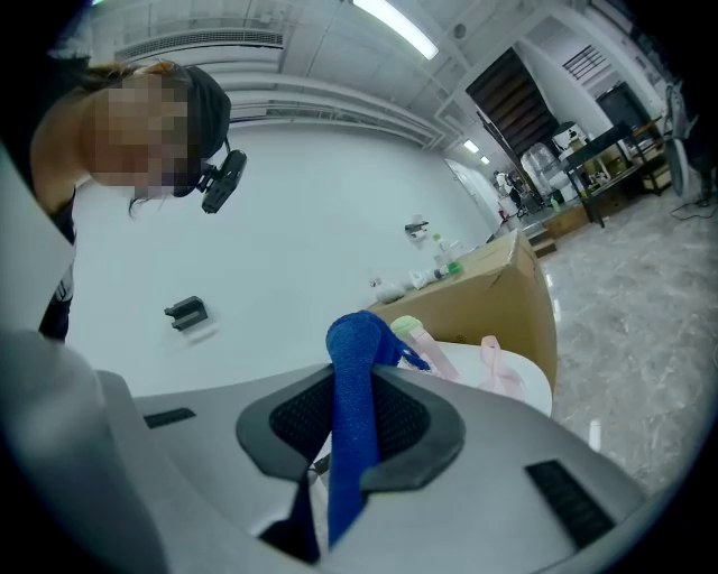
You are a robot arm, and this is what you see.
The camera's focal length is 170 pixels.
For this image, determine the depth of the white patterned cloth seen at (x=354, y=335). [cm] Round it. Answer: I'd need a view that shows the white patterned cloth, and this one doesn't.
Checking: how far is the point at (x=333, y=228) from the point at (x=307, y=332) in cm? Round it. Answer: From the point at (x=333, y=228) to the point at (x=307, y=332) it is 72 centimeters.
